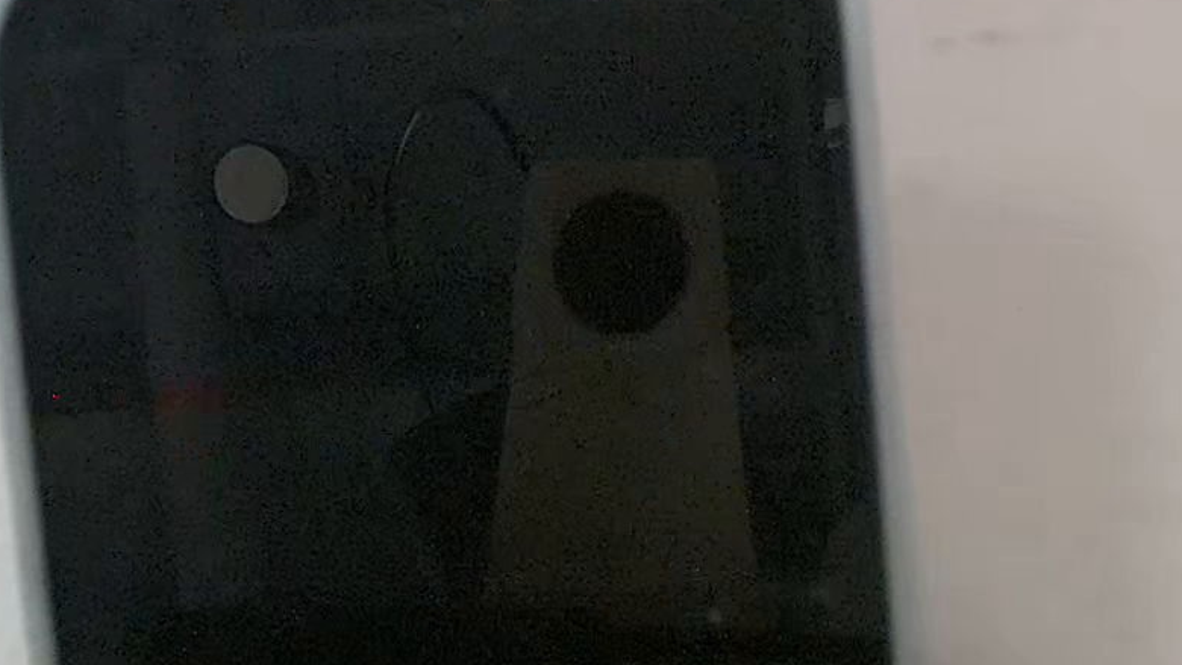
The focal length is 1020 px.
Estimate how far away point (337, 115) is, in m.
0.083
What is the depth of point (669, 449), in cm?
8.5
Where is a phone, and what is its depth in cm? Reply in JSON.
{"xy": [423, 155], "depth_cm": 8.3}
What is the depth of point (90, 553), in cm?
8.4
